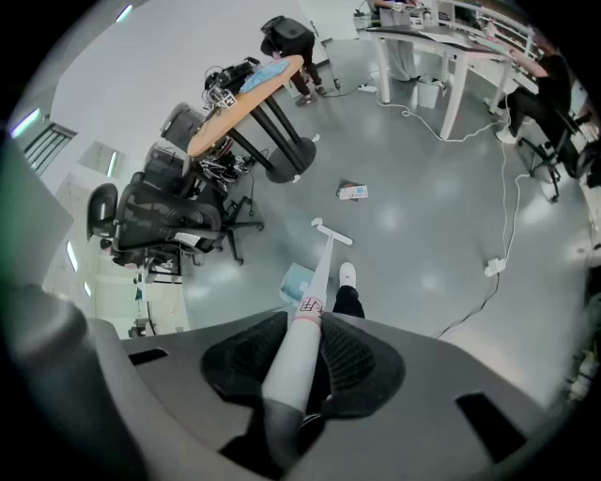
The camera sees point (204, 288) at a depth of 63.3 in.
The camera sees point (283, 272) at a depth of 44.6 in.
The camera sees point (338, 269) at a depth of 37.5 in.
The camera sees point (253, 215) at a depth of 56.1 in.
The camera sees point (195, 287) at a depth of 67.4 in.
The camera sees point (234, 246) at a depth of 51.3 in.
